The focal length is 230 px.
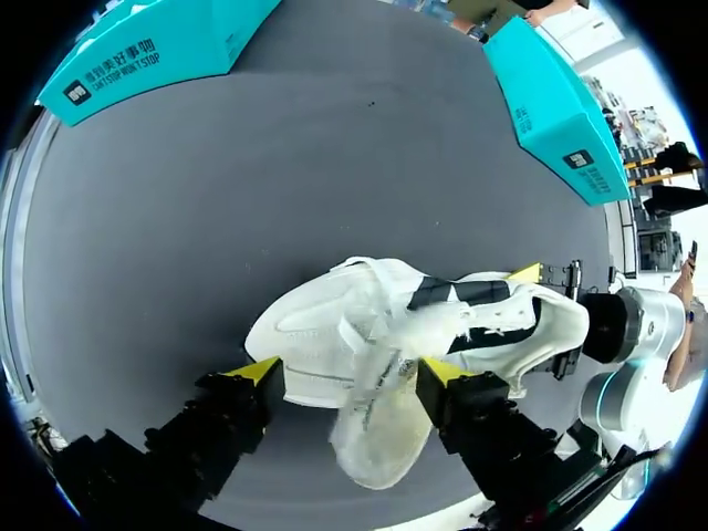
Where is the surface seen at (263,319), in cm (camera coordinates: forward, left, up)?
(14.6, 5.9, -3.2)

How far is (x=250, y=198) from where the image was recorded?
0.181 m

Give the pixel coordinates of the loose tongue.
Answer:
[382,425]

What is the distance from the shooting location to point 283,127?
0.186 meters

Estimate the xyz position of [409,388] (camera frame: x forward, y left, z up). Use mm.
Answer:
(108, -30, -61)

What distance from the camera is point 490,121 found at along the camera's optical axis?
0.808 feet

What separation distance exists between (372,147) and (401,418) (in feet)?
0.732

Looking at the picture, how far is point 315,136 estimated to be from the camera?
19.3 cm

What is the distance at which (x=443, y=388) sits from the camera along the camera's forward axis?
7.7 centimetres

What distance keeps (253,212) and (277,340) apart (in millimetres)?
109

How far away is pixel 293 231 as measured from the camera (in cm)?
19.0

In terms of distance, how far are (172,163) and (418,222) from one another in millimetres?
255

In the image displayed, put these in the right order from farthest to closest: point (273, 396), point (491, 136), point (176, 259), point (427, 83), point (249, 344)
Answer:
point (491, 136)
point (427, 83)
point (176, 259)
point (249, 344)
point (273, 396)

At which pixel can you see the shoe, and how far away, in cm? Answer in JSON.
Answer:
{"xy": [333, 333], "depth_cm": 13.8}

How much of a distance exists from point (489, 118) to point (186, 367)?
484mm

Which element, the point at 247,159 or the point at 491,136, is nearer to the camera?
the point at 247,159

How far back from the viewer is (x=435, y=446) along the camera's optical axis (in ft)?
0.738

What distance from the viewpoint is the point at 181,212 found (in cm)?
16.6

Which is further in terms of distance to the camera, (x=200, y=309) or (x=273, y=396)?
(x=200, y=309)
